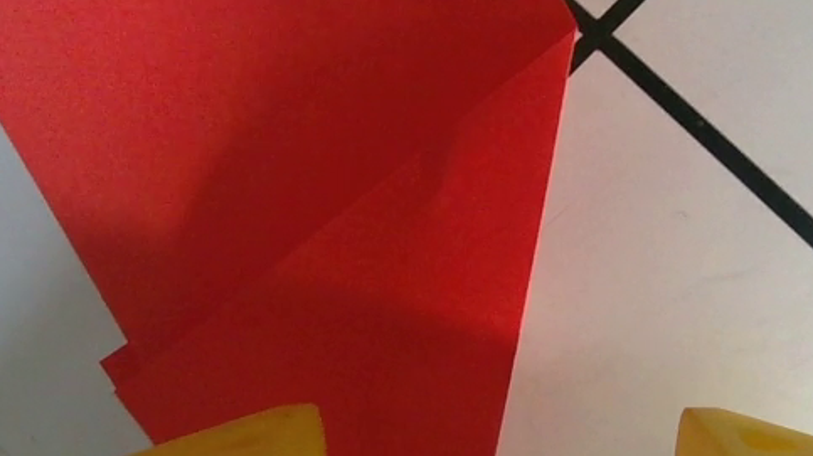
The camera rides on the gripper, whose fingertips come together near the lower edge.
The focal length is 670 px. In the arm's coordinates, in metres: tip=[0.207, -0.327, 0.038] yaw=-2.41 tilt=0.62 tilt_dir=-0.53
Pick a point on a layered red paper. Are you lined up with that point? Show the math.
Layered red paper: pixel (290, 127)
Spot straight below the gripper: (531, 402)
Gap right in the image ≈ -0.049 m
Gap up in the image ≈ 0.053 m
Image right, in the arm's axes = (cos(yaw), sin(yaw)) = (cos(-2.41), sin(-2.41)) = (-0.744, -0.668)
Image up, in the arm's axes = (-sin(yaw), cos(yaw)) = (0.668, -0.744)
Move = gap right * image right + gap up * image up = -0.049 * (-0.744, -0.668) + 0.053 * (0.668, -0.744) = (0.072, -0.007) m
New position = tip + move = (0.207, -0.327) + (0.072, -0.007) = (0.279, -0.334) m
Length of the move = sqrt(0.072^2 + (-0.007)^2) = 0.072 m
Lined up (within 0.02 m)? 0.072 >= 0.02, so no
